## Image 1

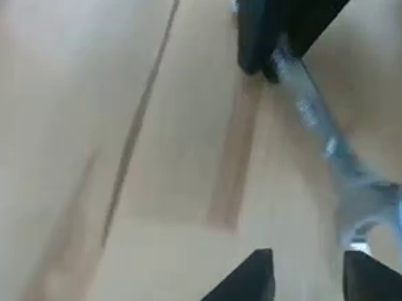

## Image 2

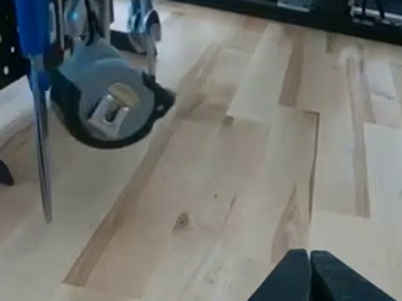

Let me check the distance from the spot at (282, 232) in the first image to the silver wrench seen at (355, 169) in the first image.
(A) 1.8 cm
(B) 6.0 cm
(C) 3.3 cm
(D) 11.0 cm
(C) 3.3 cm
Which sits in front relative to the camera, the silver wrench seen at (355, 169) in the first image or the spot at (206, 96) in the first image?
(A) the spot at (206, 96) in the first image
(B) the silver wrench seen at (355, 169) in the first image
(B) the silver wrench seen at (355, 169) in the first image
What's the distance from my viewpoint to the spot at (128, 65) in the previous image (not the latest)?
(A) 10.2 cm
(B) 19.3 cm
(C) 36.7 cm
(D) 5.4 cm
(B) 19.3 cm
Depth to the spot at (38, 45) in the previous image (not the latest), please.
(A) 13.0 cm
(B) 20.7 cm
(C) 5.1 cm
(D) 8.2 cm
(B) 20.7 cm
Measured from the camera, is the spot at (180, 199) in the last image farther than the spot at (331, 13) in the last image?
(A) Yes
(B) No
(B) No
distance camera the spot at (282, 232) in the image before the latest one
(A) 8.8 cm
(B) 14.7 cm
(B) 14.7 cm
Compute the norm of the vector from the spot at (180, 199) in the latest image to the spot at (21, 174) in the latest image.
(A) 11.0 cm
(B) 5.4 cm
(A) 11.0 cm
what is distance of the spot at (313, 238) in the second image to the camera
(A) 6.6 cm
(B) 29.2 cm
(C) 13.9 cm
(B) 29.2 cm
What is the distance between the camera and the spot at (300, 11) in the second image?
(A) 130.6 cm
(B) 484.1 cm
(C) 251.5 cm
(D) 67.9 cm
(D) 67.9 cm
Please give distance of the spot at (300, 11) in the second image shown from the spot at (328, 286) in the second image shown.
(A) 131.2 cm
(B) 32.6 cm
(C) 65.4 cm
(C) 65.4 cm
